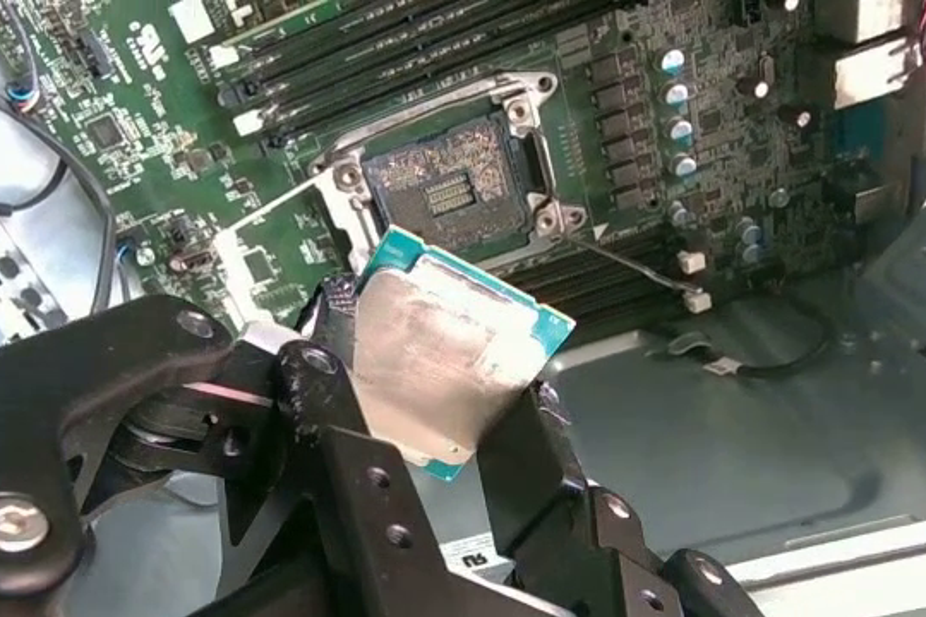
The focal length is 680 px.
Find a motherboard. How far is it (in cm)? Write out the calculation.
Pixel: (520, 132)
Edges: (90, 163), (868, 163)
Size in the image = 868 - 90 = 778 px
Actual size ~ 31.1 cm
Distance from the camera = focal length * actual size / size in the image = 680 * 31.1 / 778 = 27.2 cm
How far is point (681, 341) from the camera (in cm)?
29.9
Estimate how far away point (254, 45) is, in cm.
24.1
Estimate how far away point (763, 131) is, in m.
0.27
